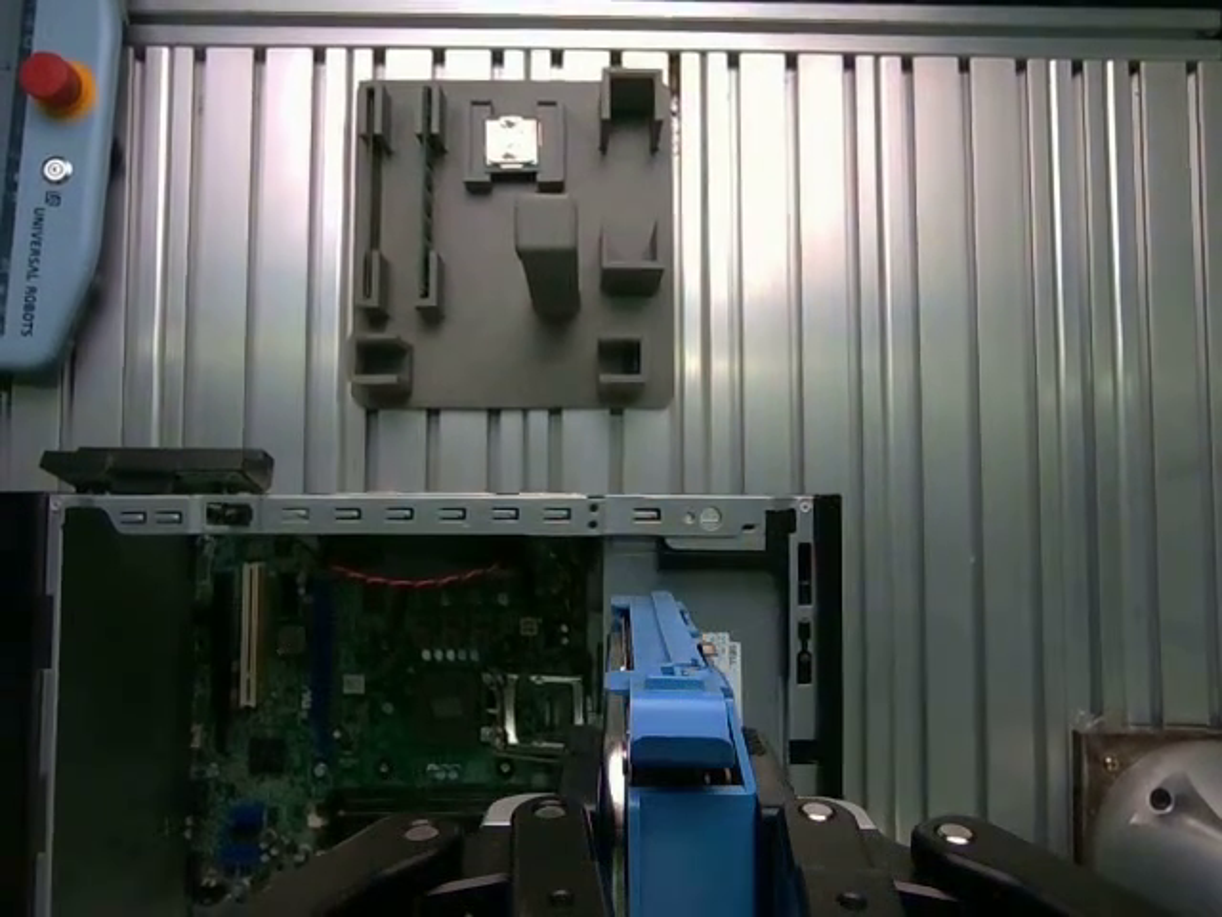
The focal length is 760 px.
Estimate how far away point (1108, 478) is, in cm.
50.4
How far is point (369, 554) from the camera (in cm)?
46.9
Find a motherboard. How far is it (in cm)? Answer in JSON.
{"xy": [379, 677], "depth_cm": 46.4}
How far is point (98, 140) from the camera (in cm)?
46.2
